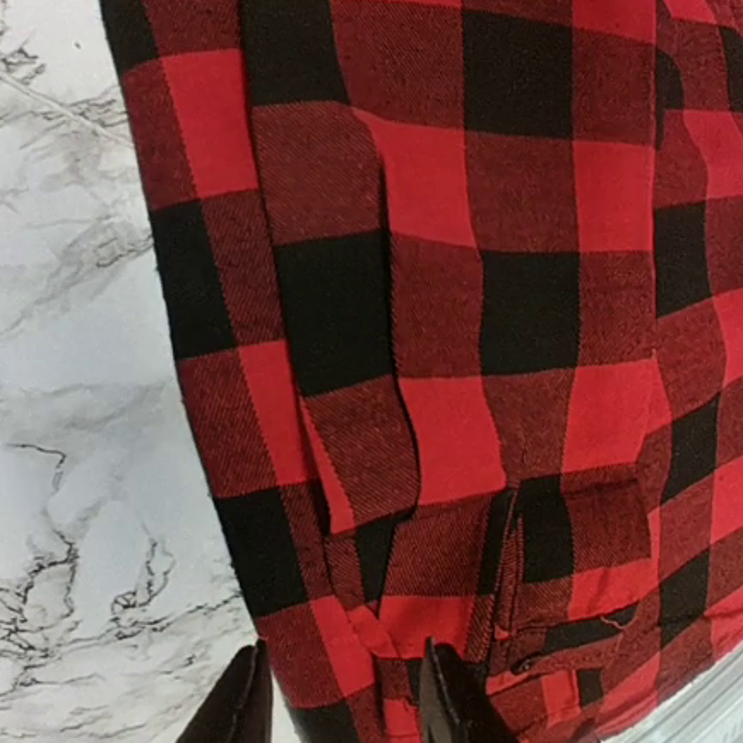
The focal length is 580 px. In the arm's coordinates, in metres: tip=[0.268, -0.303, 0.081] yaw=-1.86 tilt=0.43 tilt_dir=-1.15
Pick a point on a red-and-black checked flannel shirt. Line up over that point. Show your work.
Red-and-black checked flannel shirt: at (504, 230)
Spot straight below the gripper: (267, 527)
Gap right in the image ~ 0.072 m
Gap up in the image ~ 0.082 m
Image right, in the arm's axes = (cos(yaw), sin(yaw)) = (cos(-1.86), sin(-1.86)) = (-0.285, -0.958)
Image up, in the arm's axes = (-sin(yaw), cos(yaw)) = (0.958, -0.285)
Move = gap right * image right + gap up * image up = 0.072 * (-0.285, -0.958) + 0.082 * (0.958, -0.285) = (0.058, -0.092) m
Goal = tip + move = (0.268, -0.303) + (0.058, -0.092) = (0.326, -0.395) m
Distance to move = sqrt(0.058**2 + (-0.092)**2) = 0.109 m
Lined up before moving (within 0.02 m)? 0.109 >= 0.02, so no
